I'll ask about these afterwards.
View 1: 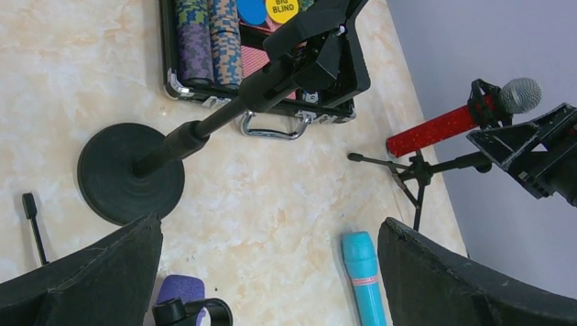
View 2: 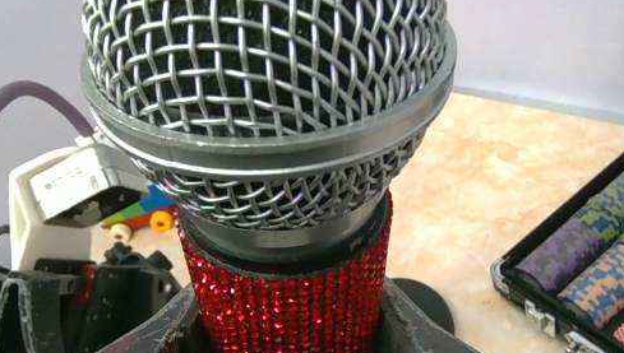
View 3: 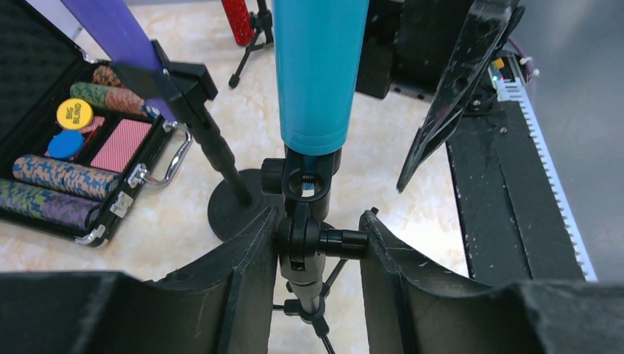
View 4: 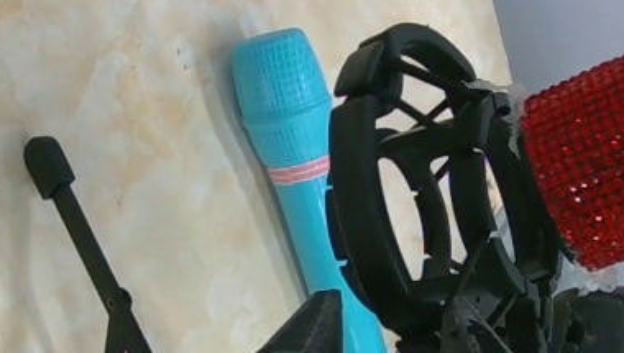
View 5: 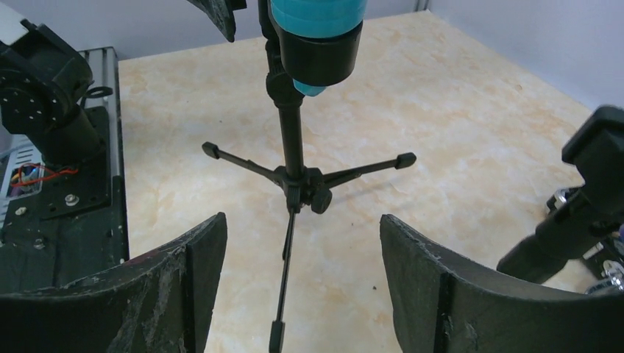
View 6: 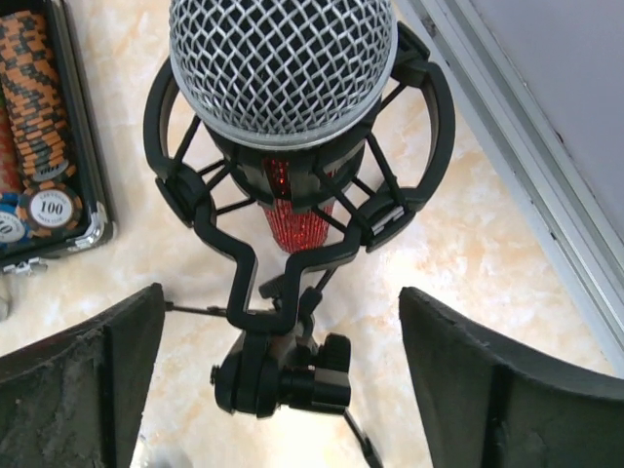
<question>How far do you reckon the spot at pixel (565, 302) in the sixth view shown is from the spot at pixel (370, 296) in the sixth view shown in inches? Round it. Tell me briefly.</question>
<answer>Approximately 5 inches.</answer>
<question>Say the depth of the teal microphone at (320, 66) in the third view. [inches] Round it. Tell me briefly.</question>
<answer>I'd say 4 inches.</answer>
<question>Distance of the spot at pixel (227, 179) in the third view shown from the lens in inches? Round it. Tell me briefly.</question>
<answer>Depth: 14 inches.</answer>
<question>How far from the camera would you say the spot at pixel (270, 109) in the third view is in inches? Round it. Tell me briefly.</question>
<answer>Depth: 20 inches.</answer>
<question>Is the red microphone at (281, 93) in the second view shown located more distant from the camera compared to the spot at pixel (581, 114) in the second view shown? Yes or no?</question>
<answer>no</answer>
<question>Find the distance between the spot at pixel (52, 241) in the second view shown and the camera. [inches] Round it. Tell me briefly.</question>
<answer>Roughly 10 inches.</answer>
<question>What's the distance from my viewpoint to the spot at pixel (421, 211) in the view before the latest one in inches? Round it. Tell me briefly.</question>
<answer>Depth: 15 inches.</answer>
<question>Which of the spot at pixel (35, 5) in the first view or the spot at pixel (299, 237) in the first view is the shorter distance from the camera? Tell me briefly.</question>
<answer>The spot at pixel (35, 5) in the first view is the nearer one.</answer>
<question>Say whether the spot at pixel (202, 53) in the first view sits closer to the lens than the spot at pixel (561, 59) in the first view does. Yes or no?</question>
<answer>yes</answer>
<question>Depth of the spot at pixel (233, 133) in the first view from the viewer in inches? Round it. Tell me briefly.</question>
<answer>It's roughly 20 inches from the lens.</answer>
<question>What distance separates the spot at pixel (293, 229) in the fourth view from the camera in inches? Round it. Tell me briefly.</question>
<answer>15 inches from the camera.</answer>
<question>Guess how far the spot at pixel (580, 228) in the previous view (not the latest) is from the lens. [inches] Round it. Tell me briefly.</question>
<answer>Maybe 6 inches.</answer>
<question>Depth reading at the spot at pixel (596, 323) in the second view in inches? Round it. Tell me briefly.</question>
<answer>16 inches from the camera.</answer>
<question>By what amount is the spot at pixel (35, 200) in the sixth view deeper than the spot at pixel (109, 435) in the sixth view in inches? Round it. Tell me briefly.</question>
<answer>By about 7 inches.</answer>
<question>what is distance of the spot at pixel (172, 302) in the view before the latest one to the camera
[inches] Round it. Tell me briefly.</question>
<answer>3 inches or so.</answer>
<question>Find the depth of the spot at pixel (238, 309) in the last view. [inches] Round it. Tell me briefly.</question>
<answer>The depth is 5 inches.</answer>
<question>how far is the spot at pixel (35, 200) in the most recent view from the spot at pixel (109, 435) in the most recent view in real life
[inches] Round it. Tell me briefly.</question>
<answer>Looks like 10 inches.</answer>
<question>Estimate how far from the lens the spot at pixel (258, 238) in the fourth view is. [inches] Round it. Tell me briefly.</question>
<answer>I'd say 15 inches.</answer>
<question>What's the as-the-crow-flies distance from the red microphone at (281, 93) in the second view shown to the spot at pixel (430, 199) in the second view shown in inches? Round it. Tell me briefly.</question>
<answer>approx 22 inches</answer>
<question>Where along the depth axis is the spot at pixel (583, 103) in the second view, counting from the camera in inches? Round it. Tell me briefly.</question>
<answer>Looks like 26 inches.</answer>
